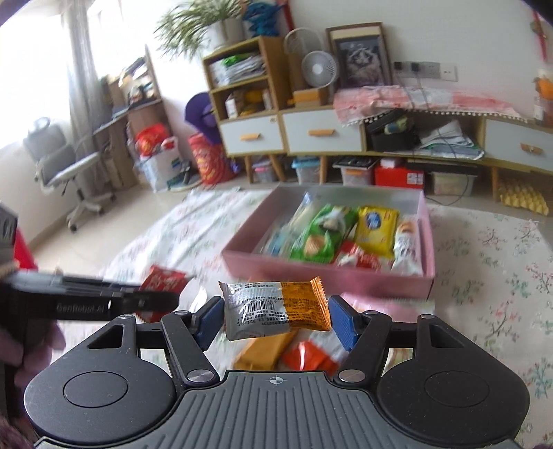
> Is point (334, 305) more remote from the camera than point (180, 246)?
no
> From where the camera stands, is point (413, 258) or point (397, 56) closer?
Comparing point (413, 258) and point (397, 56), the smaller distance from the camera belongs to point (413, 258).
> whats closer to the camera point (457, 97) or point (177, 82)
Between point (457, 97) and point (177, 82), the one that comes first in depth is point (457, 97).
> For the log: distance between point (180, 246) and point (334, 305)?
The vector from point (180, 246) to point (334, 305) has a length of 39.1 centimetres.
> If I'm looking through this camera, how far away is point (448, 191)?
The range from the camera to point (448, 191) is 96.4 centimetres.
